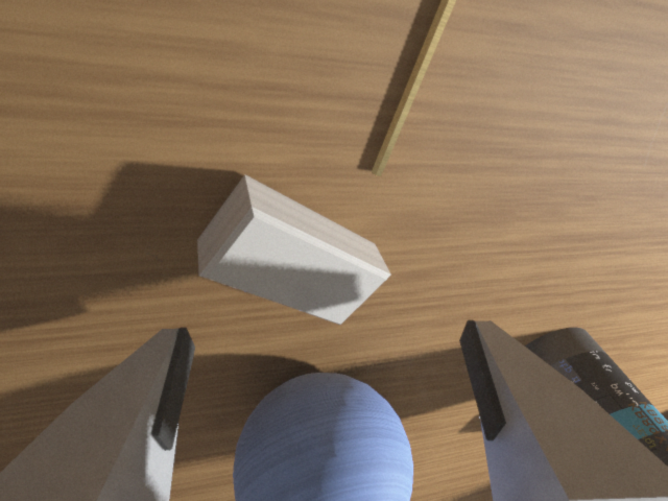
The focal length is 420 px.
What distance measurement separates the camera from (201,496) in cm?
22.7

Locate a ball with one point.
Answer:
[323, 445]

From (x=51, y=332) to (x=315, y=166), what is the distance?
0.09 m

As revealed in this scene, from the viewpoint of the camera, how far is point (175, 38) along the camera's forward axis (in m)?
0.09

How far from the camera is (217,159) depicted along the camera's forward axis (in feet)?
0.35

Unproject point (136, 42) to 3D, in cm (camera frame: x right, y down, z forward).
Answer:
(-4.0, -4.2, 8.5)

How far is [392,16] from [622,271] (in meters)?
0.17

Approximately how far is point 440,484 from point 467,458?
1.62 inches

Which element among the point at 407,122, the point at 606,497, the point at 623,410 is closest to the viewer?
the point at 606,497

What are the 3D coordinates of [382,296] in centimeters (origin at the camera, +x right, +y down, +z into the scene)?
(1.8, 1.7, 15.8)

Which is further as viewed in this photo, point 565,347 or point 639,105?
point 565,347

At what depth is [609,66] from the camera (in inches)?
4.66

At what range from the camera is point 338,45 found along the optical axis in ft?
0.31

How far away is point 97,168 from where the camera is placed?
0.325ft

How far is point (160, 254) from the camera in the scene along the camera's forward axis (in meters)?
0.12

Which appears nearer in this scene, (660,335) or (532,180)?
(532,180)

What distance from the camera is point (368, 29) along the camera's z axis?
95mm

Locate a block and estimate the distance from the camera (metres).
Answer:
(288, 254), 0.108 metres

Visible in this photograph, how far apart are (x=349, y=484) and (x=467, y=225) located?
9.1 cm
